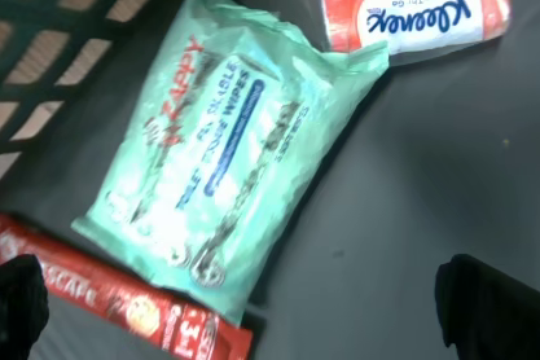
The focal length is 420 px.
Relative to the gripper, where exactly is the pale green packet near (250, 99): left/right, above/below, ahead/behind, in meters? Round it. Answer: 0.00 to the right, then 0.02 up, then 0.06 forward
